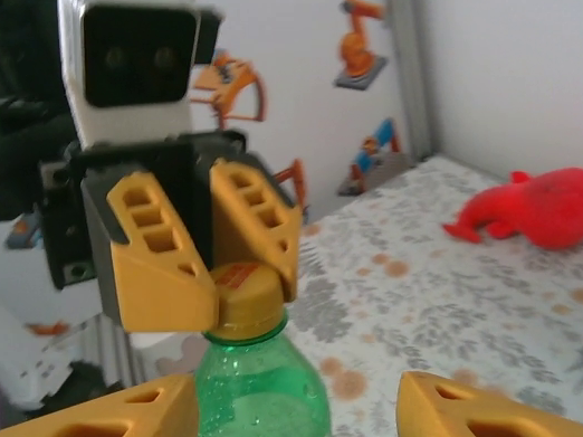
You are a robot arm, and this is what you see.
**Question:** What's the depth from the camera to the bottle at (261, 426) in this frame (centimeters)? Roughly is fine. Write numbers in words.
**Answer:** Fifteen centimetres.

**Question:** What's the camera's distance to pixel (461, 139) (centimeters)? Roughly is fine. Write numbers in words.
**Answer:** Ninety-five centimetres.

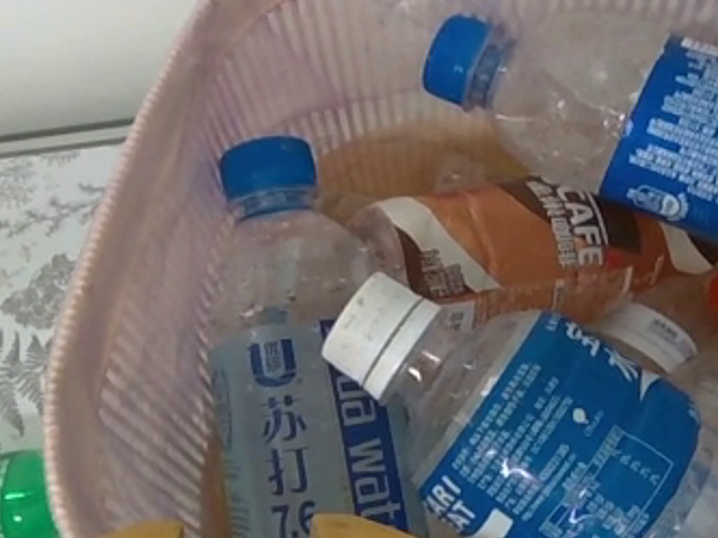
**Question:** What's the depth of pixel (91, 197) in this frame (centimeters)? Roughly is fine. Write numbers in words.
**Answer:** Sixty-one centimetres.

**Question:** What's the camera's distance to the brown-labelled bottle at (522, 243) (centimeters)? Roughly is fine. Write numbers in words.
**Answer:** Twenty-eight centimetres.

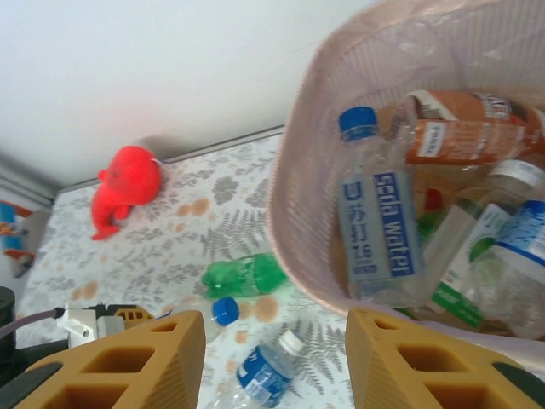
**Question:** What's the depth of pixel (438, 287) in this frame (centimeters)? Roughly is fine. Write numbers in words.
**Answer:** Twenty-seven centimetres.

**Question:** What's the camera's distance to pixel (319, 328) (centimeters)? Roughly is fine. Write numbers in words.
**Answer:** Forty-seven centimetres.

